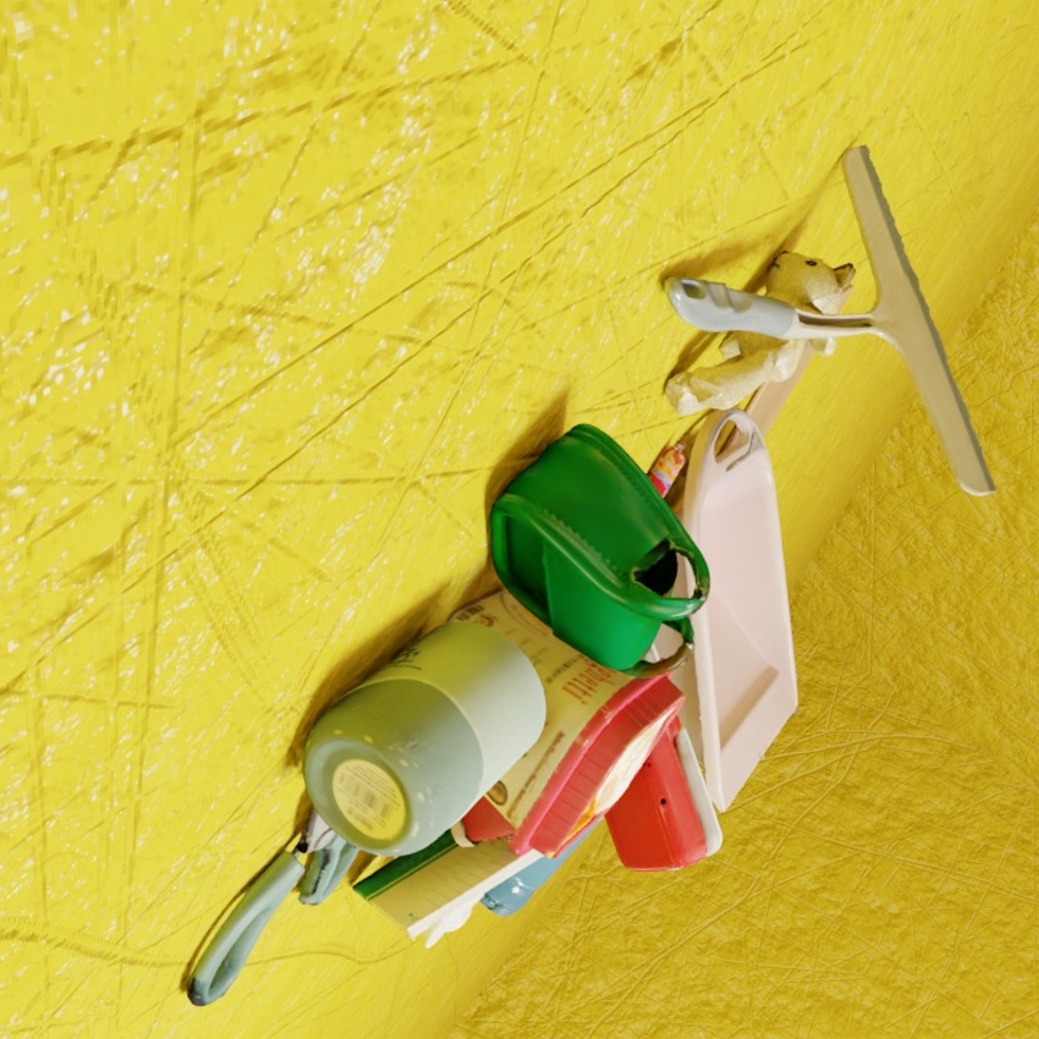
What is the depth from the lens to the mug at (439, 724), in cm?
66.4
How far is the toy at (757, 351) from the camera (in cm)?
85.9
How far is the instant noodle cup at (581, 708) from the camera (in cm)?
75.9
